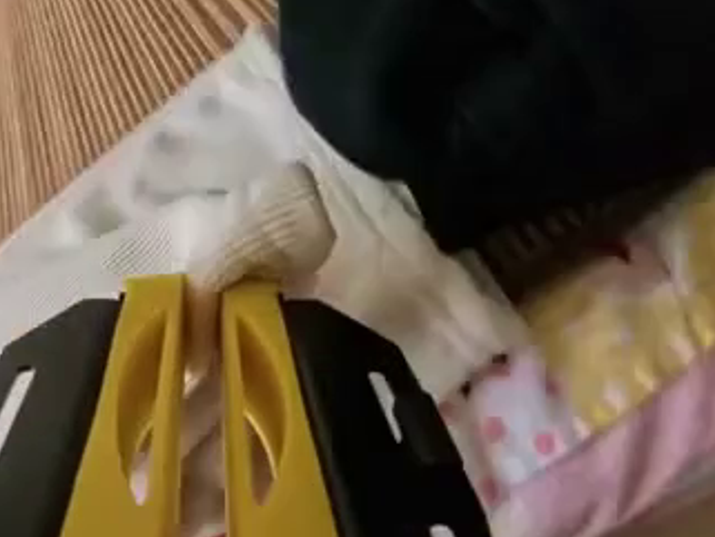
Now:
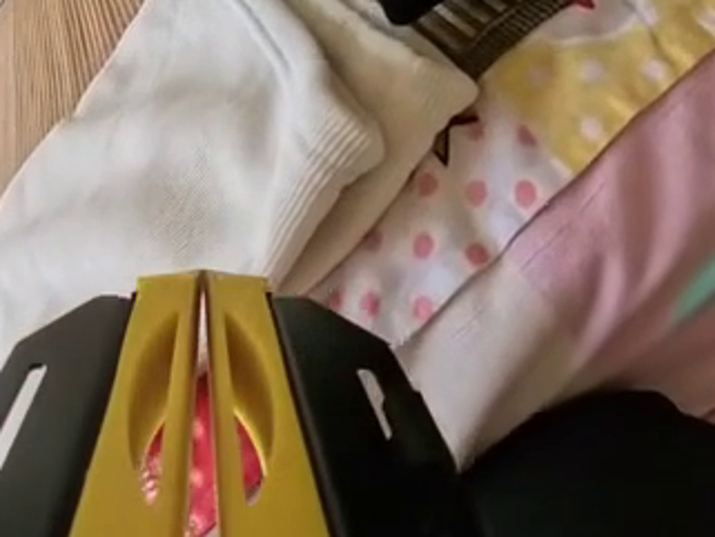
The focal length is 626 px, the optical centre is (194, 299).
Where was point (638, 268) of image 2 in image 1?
[626, 503]
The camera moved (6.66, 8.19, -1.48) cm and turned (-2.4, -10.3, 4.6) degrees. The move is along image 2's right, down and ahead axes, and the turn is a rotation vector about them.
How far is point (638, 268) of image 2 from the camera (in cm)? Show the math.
Match in image 1: (626, 503)
Lens distortion: too large to triangulate
Depth ~ 22.0 cm
